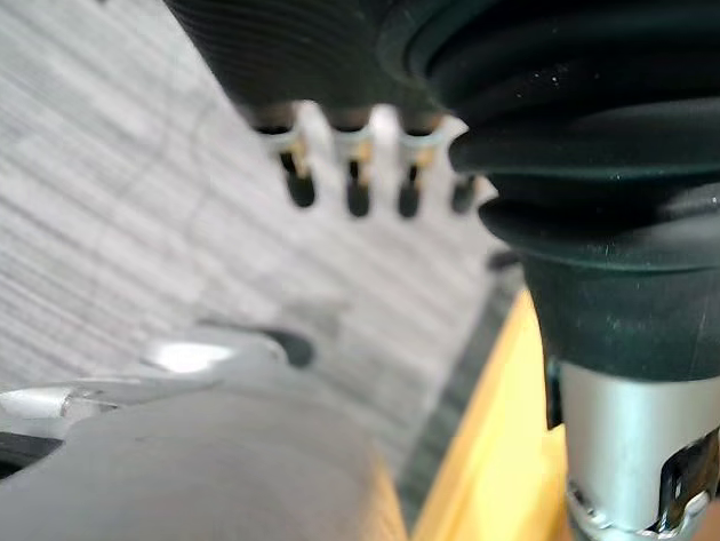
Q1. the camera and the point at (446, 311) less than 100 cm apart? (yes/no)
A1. Yes.

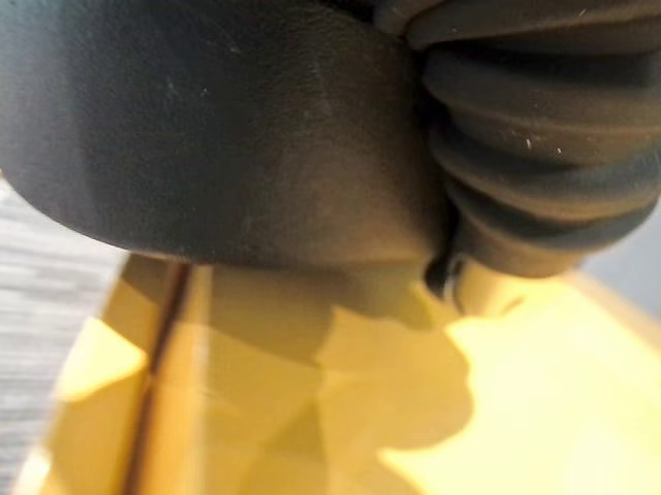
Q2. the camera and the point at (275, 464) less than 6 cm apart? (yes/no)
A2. No.

